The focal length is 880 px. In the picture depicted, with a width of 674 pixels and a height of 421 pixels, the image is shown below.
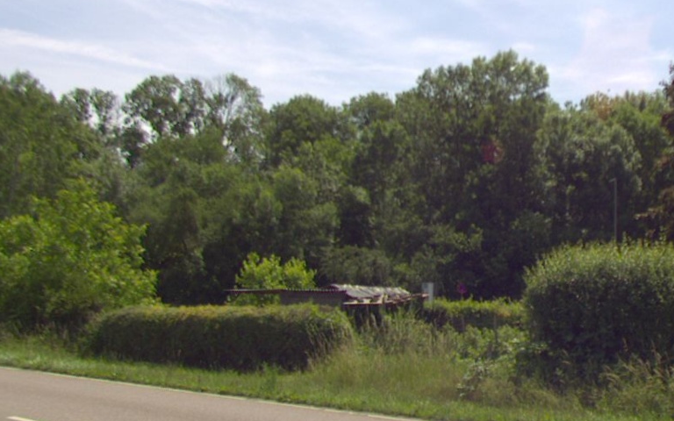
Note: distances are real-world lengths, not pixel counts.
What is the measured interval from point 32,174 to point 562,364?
159 ft

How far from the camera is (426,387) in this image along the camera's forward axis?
14167 mm

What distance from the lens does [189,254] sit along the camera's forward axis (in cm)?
6604

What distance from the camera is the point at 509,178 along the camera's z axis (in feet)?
195

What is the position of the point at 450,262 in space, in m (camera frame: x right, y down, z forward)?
(7.16, 3.16, 54.00)

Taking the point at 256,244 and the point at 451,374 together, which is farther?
the point at 256,244

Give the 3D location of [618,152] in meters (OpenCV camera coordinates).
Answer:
(18.35, -3.77, 55.47)

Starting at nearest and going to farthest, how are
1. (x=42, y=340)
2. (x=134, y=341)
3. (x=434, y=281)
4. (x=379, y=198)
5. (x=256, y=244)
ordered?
(x=134, y=341), (x=42, y=340), (x=434, y=281), (x=256, y=244), (x=379, y=198)

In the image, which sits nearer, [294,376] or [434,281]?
[294,376]

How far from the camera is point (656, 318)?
12062 mm

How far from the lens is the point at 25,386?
1677 centimetres

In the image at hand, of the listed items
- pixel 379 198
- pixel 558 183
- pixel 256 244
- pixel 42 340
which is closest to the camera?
pixel 42 340

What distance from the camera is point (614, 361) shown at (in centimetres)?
1256

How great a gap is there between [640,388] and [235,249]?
5643 cm

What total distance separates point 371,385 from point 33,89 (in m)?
47.2

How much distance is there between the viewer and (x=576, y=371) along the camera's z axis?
40.9ft

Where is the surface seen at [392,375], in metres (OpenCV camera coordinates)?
(1.00, 2.79, 15.11)

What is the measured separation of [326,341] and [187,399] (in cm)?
418

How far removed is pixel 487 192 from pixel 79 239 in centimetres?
3248

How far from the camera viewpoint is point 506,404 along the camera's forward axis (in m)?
12.5

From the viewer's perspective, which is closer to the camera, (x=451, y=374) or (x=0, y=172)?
(x=451, y=374)

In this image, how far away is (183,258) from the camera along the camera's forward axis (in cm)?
6638

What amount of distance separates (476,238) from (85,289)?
101 feet
